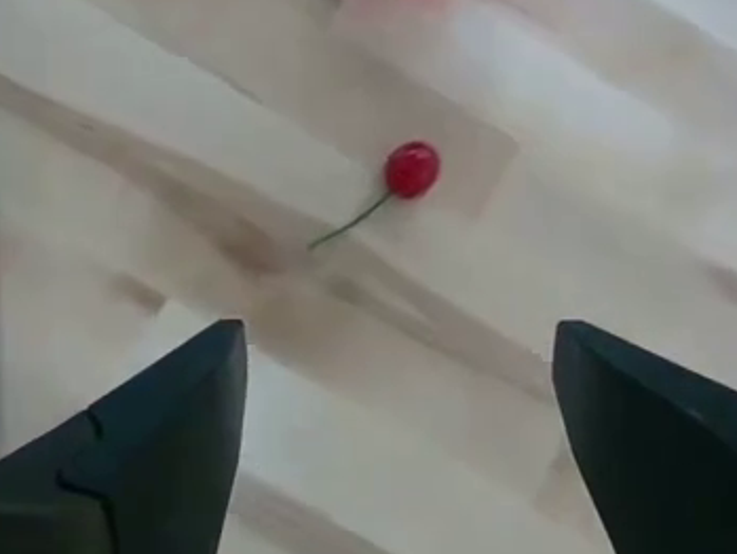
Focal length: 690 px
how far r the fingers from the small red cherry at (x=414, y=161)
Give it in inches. About 6.8 inches.
